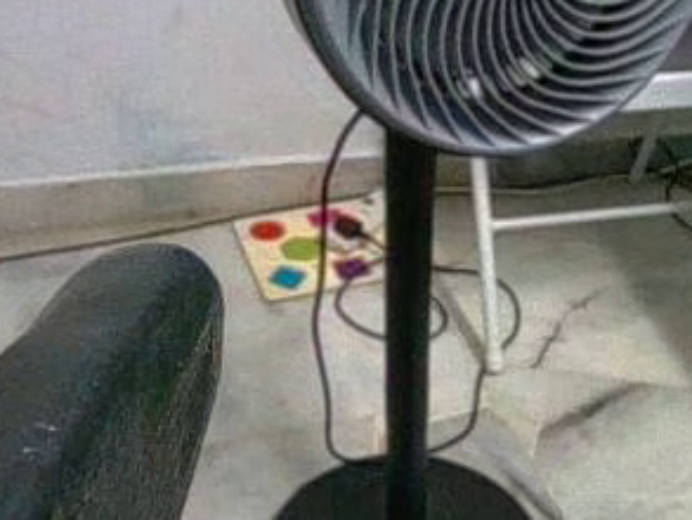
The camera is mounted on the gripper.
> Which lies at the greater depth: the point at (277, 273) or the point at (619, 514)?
point at (277, 273)
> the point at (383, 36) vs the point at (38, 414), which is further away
point at (383, 36)
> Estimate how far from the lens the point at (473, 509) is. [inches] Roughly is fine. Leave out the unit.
40
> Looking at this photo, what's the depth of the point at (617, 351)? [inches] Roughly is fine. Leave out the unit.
48
